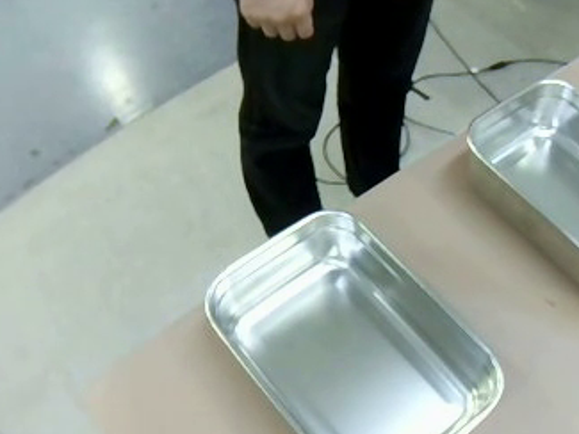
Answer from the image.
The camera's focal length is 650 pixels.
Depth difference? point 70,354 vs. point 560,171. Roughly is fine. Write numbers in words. Thirty-seven inches
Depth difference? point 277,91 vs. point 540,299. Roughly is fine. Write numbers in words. Twenty-three inches
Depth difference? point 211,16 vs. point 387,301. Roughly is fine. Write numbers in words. Sixty-five inches
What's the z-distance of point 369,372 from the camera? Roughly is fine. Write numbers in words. Seventeen inches
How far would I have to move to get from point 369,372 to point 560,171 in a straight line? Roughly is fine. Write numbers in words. Ten inches
